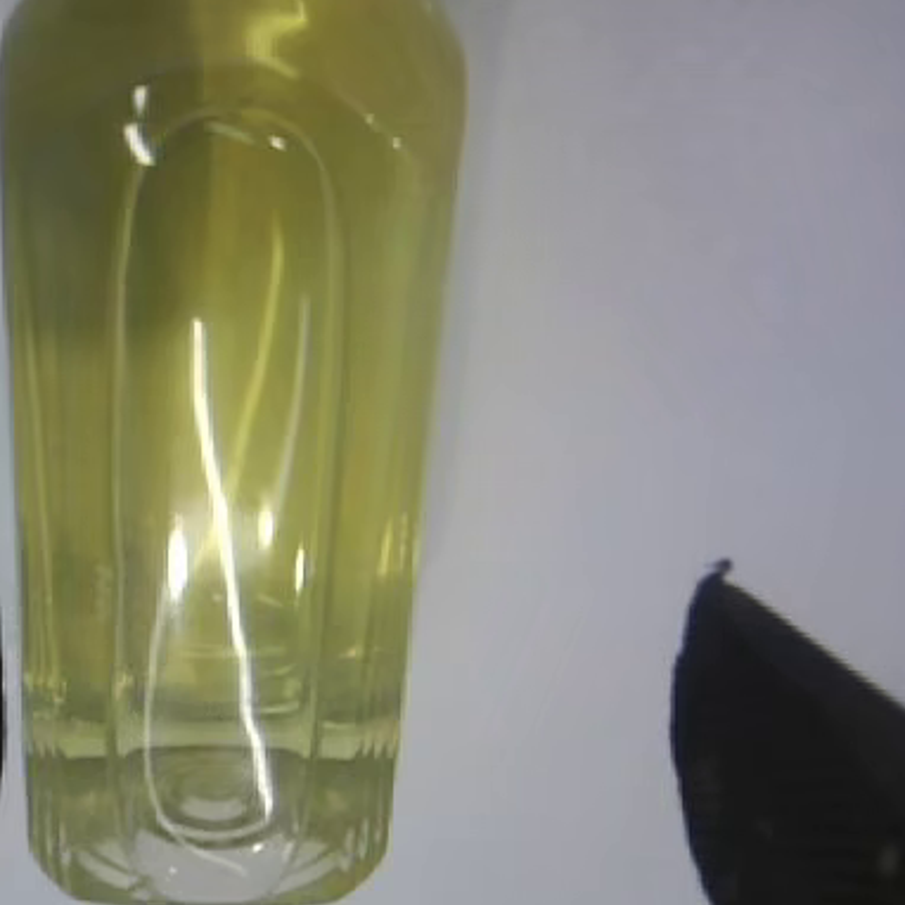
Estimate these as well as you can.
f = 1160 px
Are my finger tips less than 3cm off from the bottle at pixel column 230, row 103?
No.
